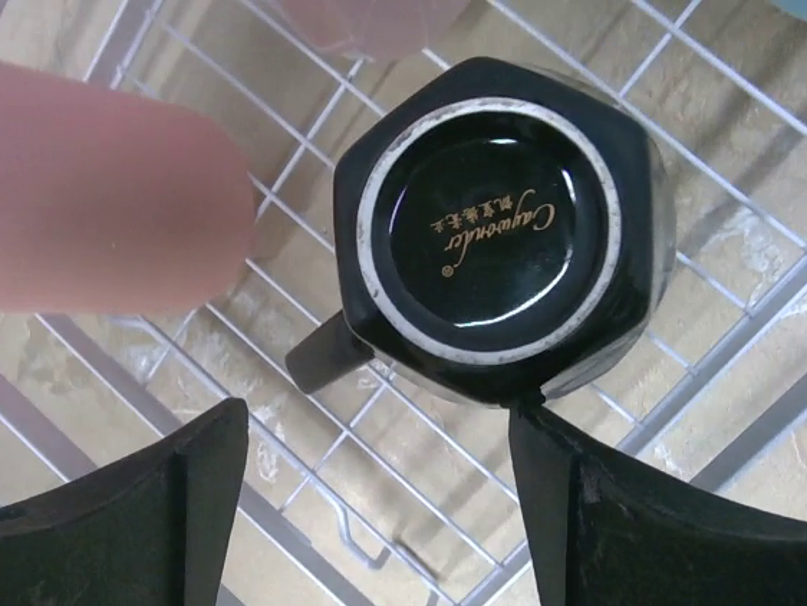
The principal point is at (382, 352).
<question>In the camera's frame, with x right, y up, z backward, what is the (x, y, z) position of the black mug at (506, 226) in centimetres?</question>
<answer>(2.3, 2.4, -10.6)</answer>
